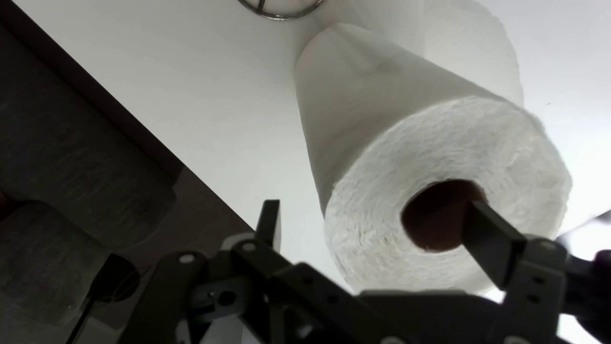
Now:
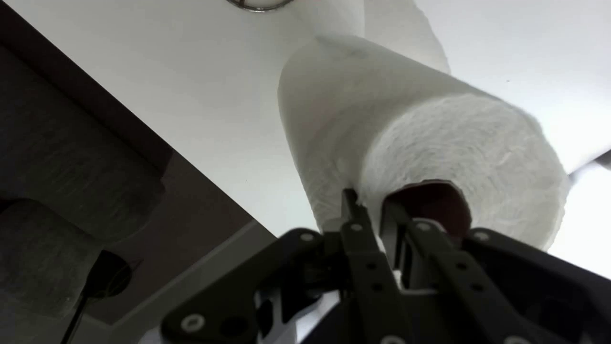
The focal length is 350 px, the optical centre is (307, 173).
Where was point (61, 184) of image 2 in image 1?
[71, 188]
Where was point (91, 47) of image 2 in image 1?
[100, 51]
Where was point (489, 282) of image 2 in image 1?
on the gripper
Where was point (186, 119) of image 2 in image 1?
[195, 130]
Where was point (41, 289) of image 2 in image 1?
[43, 295]
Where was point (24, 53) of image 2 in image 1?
[44, 55]
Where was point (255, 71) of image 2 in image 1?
[271, 82]
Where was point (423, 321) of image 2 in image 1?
on the gripper
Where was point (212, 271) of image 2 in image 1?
hidden
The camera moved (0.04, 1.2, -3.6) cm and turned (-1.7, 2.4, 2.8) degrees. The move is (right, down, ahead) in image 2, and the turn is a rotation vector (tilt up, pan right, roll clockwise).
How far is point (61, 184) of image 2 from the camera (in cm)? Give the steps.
Match in image 1: (71, 188)
Lens distortion: small
Corrected for the turn = (71, 188) rotated by (1.7, -2.4, -2.8) degrees = (50, 190)
Disparity in x = 50 - 61 = -11 px
Pixels from centre = 50 - 307 = -257 px
Depth = (focal length × move right - pixels from centre × move ahead) / disparity = (350 × 0.04 - (-257) × (-3.6)) / (-11) = (14 - 925.2) / (-11) = -911.2 / (-11) = 82.8 cm
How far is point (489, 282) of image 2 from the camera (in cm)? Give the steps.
Match in image 1: it moves with the camera, so can't triangulate
Depth by eye ≈ 9.1 cm
